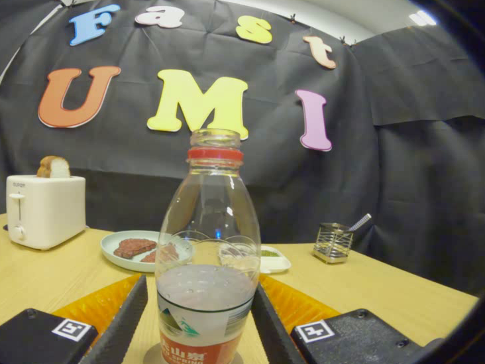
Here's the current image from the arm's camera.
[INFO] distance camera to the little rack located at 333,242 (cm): 51.5
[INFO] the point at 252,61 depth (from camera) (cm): 81.3
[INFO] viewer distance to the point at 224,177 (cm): 11.0
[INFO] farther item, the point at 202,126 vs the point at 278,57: point at 278,57
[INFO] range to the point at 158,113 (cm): 64.7
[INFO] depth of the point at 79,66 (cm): 54.9
